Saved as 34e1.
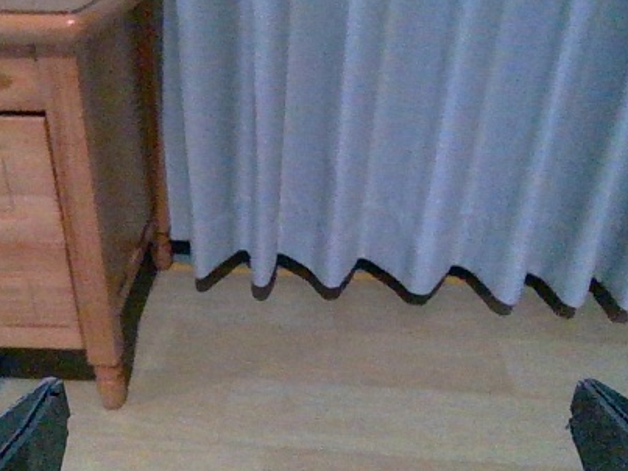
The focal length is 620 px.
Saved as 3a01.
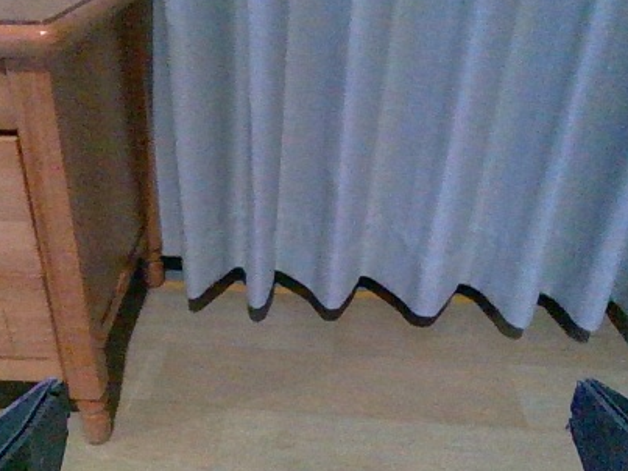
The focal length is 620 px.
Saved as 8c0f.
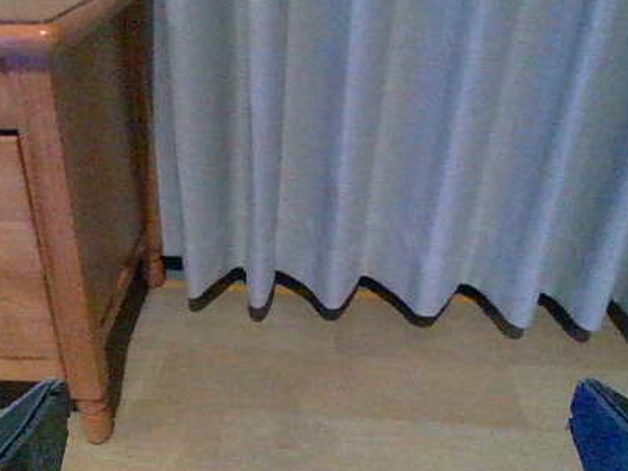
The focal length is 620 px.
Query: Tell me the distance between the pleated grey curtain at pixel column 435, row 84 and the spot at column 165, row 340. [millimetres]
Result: about 543 mm
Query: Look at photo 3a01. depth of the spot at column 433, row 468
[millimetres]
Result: about 770 mm
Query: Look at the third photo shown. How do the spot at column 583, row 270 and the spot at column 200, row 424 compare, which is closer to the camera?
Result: the spot at column 200, row 424
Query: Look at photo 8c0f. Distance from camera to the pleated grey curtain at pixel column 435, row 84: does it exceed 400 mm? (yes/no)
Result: yes
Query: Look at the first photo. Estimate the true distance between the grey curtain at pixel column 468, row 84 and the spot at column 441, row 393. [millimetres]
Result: about 424 mm
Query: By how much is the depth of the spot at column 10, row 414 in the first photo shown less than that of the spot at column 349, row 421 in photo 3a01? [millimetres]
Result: 748 mm
